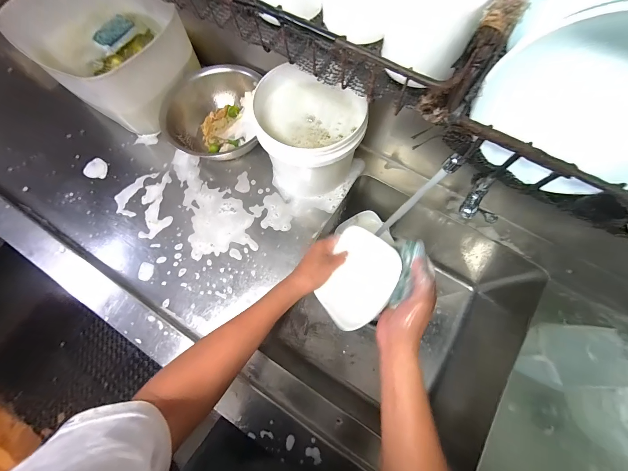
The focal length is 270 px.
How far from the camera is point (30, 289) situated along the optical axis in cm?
123.1

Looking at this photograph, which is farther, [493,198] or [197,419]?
[493,198]

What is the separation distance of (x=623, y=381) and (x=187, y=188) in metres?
1.054

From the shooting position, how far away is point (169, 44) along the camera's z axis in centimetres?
59.9

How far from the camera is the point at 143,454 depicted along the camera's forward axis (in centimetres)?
24.6

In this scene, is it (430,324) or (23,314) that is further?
(23,314)

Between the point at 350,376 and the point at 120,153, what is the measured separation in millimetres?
891

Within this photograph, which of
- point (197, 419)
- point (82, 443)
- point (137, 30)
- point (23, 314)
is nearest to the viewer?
point (82, 443)

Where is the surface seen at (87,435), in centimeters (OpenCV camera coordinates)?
(-21.8, 19.2, 26.0)

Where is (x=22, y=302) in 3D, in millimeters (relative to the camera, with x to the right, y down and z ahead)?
(-1324, 306, 1230)

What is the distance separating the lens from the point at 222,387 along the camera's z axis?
14.73 inches

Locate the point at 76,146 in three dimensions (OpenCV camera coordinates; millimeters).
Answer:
(-630, -236, 720)

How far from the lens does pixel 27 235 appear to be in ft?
2.054

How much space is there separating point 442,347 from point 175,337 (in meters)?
0.727

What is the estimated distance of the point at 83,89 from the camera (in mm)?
589

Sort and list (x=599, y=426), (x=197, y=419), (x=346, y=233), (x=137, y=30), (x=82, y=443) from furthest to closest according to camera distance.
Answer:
(x=137, y=30) → (x=599, y=426) → (x=346, y=233) → (x=197, y=419) → (x=82, y=443)

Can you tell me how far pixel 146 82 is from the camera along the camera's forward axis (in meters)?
0.594

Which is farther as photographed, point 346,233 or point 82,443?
point 346,233

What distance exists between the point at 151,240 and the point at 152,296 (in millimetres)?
133

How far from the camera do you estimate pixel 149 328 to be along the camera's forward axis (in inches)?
21.83

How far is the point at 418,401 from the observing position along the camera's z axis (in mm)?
345

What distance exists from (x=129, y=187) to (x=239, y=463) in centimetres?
65.6

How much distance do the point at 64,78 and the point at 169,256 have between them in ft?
1.466
